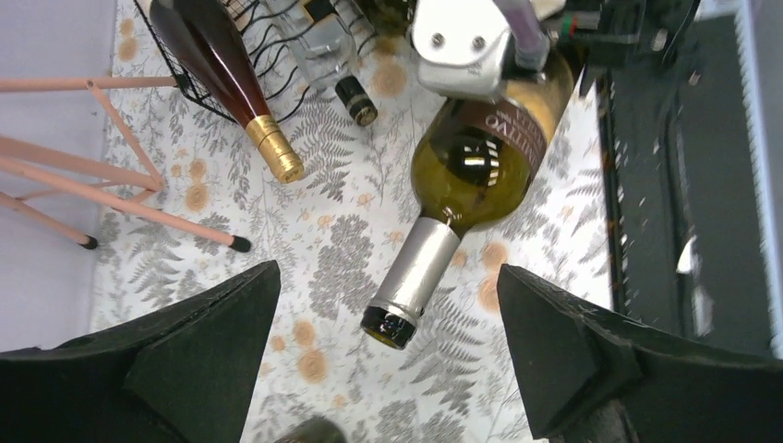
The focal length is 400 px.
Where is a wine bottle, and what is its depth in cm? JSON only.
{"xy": [479, 151], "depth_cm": 22.1}
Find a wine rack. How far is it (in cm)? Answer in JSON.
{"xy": [262, 31], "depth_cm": 56.1}
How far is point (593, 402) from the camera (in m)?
0.08
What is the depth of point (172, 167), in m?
0.58
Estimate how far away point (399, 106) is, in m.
0.49
